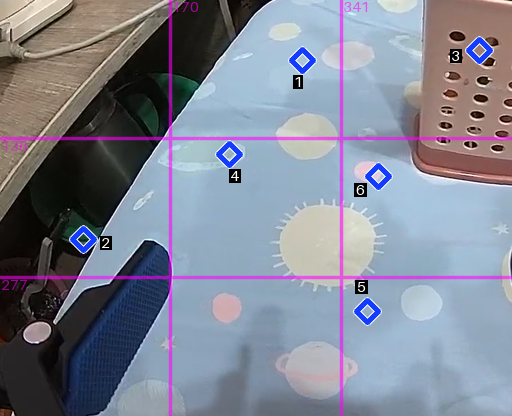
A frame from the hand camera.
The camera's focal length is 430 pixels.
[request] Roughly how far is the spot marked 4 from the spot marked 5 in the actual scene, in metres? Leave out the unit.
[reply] 0.163
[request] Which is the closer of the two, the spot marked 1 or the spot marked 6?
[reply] spot marked 6
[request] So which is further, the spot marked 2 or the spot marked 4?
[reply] spot marked 2
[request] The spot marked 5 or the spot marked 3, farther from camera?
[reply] spot marked 5
